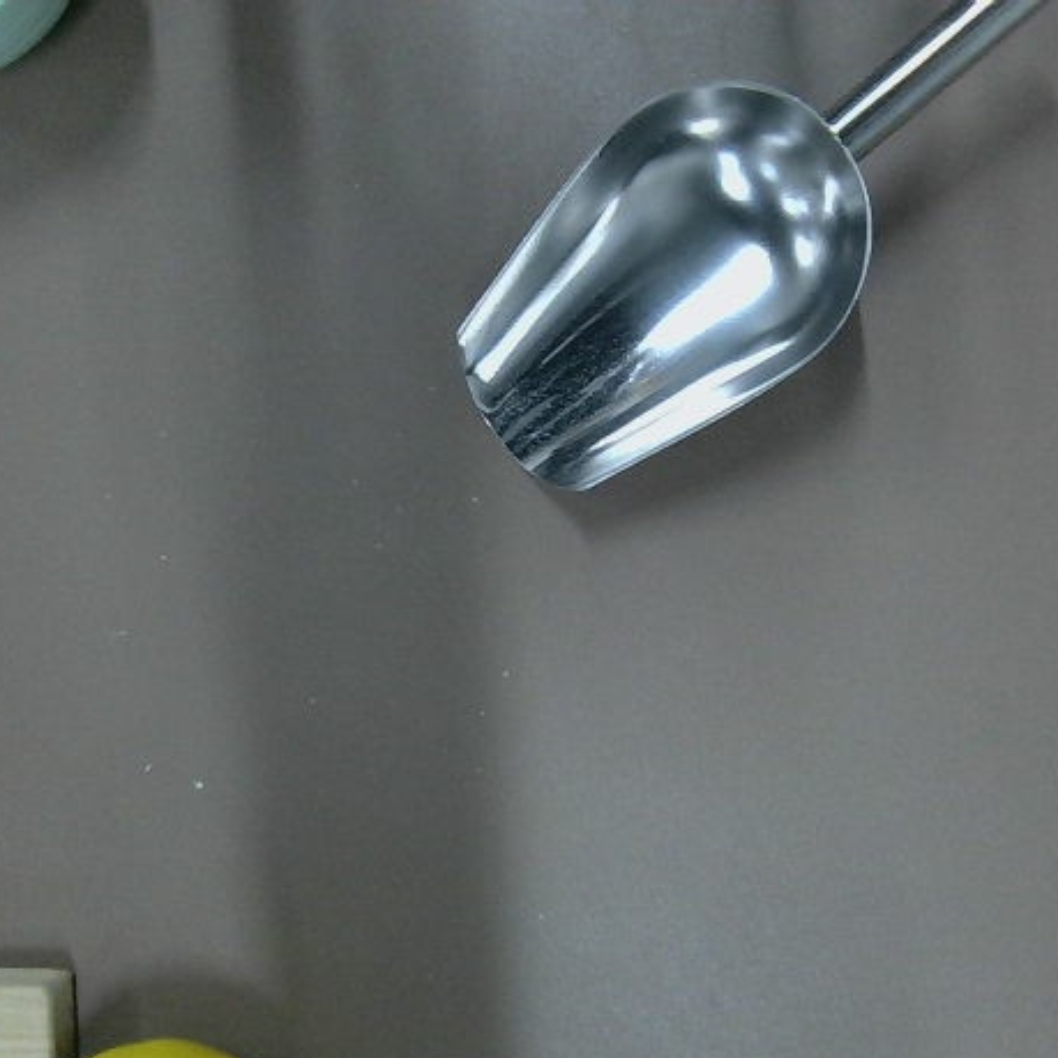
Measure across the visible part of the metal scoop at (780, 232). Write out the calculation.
Physical size ≈ 9.0 cm
Endpoints: (659, 100), (851, 309)
Apparent size = √((851 − 659)² + (309 − 100)²) = 284 px
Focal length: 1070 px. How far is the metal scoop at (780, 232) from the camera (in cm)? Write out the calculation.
Distance from the camera = focal length × physical size / apparent size = 1070 × 9.0 / 284 = 33.9 cm
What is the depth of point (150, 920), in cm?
38.5
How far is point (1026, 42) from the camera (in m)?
0.37
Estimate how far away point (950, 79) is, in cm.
33.3
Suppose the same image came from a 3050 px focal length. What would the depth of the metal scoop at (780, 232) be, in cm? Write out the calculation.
Distance from the camera = focal length × physical size / apparent size = 3050 × 9.0 / 284 = 96.7 cm
